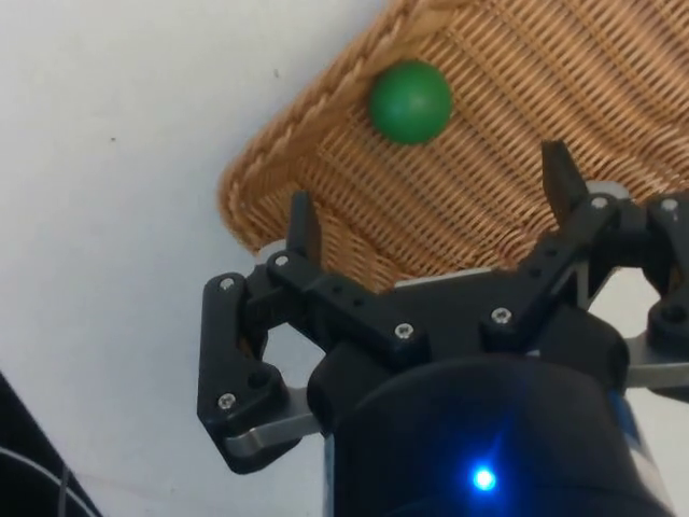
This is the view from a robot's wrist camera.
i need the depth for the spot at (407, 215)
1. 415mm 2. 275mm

1. 415mm

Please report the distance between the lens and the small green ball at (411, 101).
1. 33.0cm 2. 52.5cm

1. 33.0cm

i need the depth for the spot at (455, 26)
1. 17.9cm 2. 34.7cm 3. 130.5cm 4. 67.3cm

2. 34.7cm

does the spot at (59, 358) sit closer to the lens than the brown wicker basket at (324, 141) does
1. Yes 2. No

2. No

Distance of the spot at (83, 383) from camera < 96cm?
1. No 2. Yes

2. Yes

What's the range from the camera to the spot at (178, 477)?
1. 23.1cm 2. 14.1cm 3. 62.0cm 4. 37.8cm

3. 62.0cm

